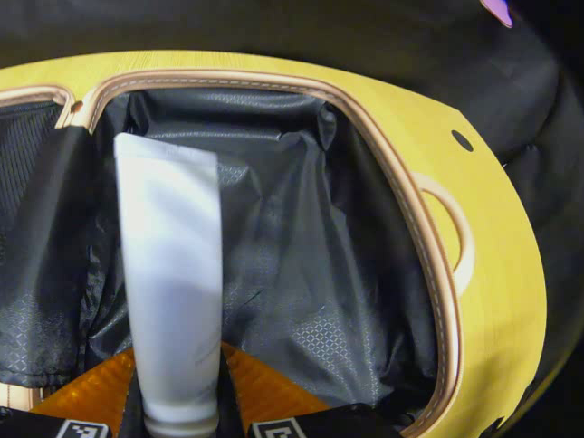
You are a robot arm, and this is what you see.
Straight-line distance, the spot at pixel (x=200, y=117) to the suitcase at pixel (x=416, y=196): 7.5 inches.
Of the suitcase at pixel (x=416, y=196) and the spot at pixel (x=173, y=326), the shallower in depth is the spot at pixel (x=173, y=326).
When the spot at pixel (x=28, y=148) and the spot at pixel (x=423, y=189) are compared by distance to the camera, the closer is the spot at pixel (x=28, y=148).
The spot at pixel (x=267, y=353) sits 6.7 inches from the camera.
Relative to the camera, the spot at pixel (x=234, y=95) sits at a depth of 8.9 inches.
